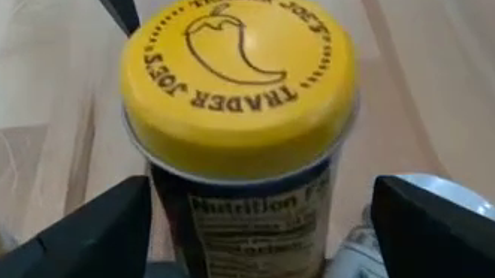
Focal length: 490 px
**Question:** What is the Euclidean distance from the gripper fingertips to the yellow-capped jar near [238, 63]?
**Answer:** 0.035 m

